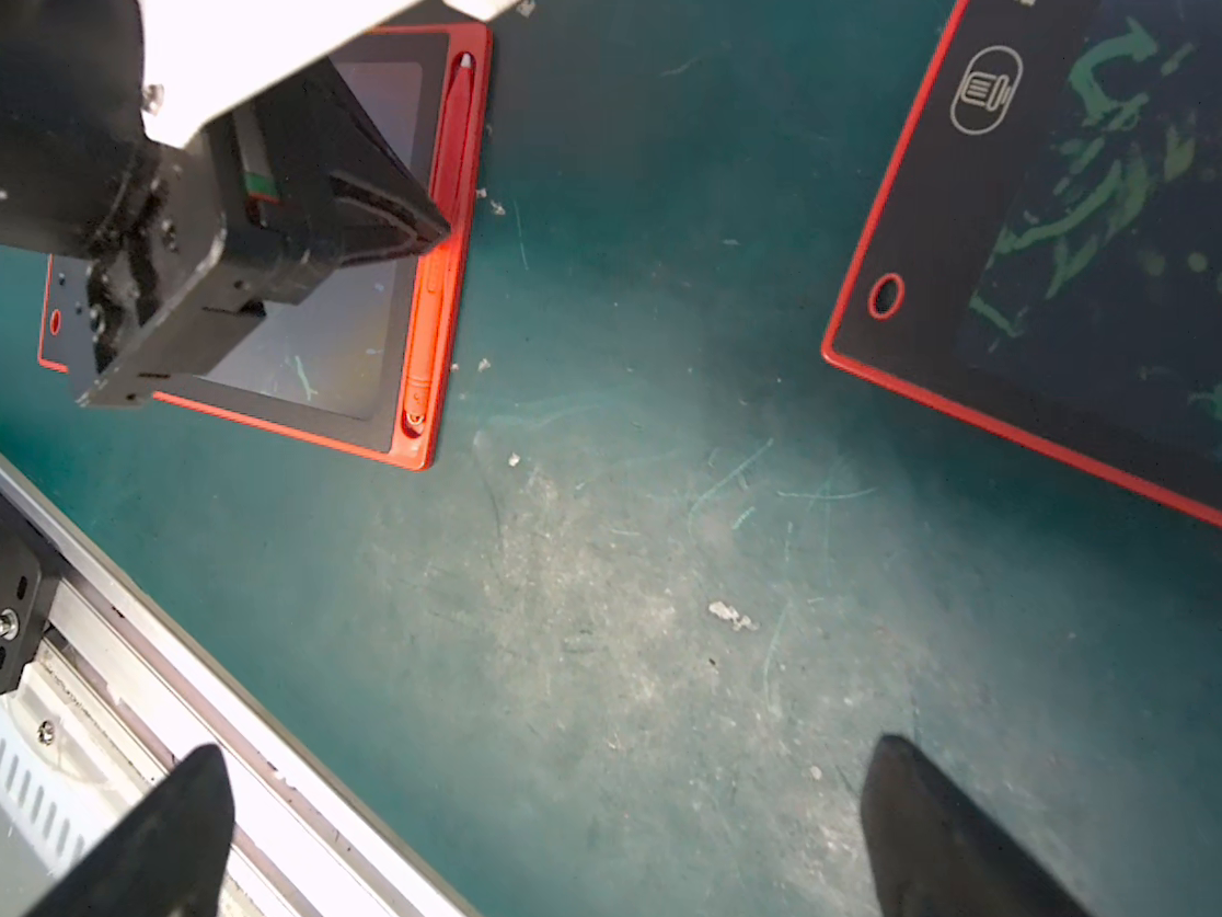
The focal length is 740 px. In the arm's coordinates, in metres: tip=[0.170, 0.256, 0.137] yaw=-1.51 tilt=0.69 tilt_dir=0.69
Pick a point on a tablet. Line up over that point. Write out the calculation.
Tablet: at (357, 431)
Spot straight below the gripper: (734, 601)
Offset right in the image: about -0.134 m
Offset up in the image: about 0.045 m
Image right, in the arm's axes = (cos(yaw), sin(yaw)) = (cos(-1.51), sin(-1.51)) = (0.061, -0.998)
Image up, in the arm's axes = (-sin(yaw), cos(yaw)) = (0.998, 0.061)
Move = offset right * image right + offset up * image up = -0.134 * (0.061, -0.998) + 0.045 * (0.998, 0.061) = (0.037, 0.136) m
Target = tip + move = (0.170, 0.256) + (0.037, 0.136) = (0.207, 0.392) m
Length of the move = sqrt(0.037^2 + 0.136^2) = 0.141 m
Lined up to begin with (within 0.02 m)? 0.141 >= 0.02, so no
